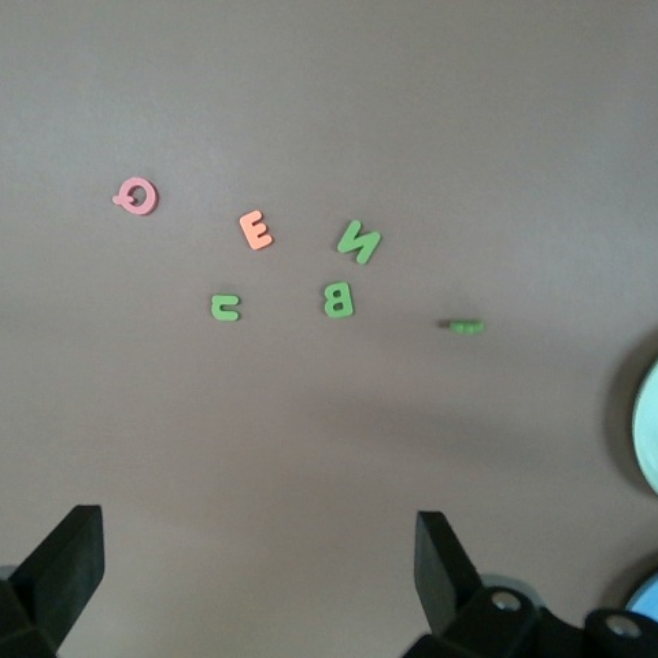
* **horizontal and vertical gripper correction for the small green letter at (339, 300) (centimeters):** 5 to the right, 6 up
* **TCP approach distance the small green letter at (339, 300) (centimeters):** 34
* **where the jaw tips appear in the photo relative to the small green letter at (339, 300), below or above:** below
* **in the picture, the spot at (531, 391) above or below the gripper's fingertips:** above
